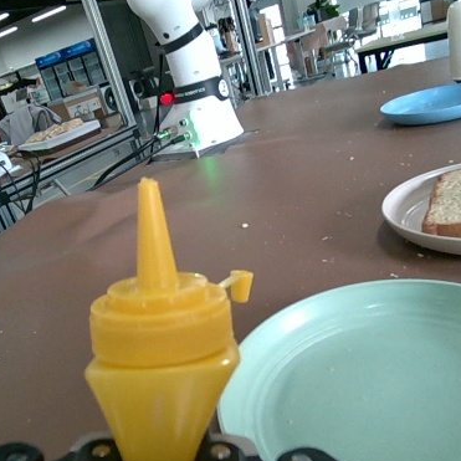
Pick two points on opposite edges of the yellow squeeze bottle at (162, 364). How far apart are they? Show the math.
Physical size ~ 3.4 cm
Edge pixels: (92, 343), (225, 383)
Apparent size = sqrt((225 - 92)**2 + (383 - 343)**2) = 139 px
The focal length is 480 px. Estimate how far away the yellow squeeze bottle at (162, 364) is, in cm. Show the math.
Distance from the camera = focal length * physical size / apparent size = 480 * 3.4 / 139 = 11.7 cm
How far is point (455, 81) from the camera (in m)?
0.994
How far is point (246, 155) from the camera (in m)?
0.952
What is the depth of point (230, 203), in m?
0.708
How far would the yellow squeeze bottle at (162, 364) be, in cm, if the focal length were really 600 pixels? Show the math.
Distance from the camera = focal length * physical size / apparent size = 600 * 3.4 / 139 = 14.7 cm
